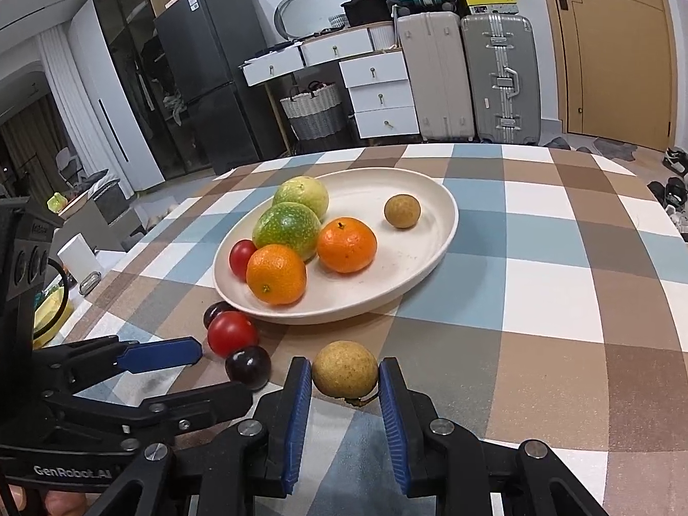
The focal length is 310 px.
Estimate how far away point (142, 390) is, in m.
0.221
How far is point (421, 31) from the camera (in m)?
1.222
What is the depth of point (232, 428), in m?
0.078
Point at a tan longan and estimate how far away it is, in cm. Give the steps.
Location: (345, 369)
Edge pixels: (340, 399), (350, 340)
Size in pixels = sqrt((350 - 340)^2 + (399 - 340)^2) = 60 px
Real size: about 2.6 cm
Distance = focal length * real size / size in pixels = 310 * 2.6 / 60 = 13.4 cm
